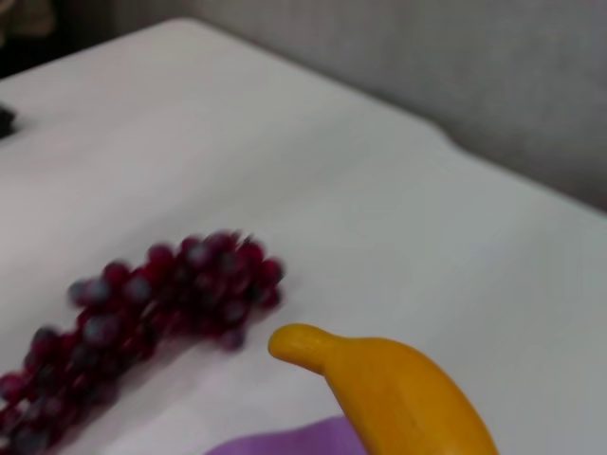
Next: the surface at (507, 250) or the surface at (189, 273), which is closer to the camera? The surface at (189, 273).
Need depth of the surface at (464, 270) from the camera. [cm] 43.0 centimetres.
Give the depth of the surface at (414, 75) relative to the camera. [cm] 60.2 centimetres.
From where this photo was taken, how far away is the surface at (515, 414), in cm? 34.2 centimetres.
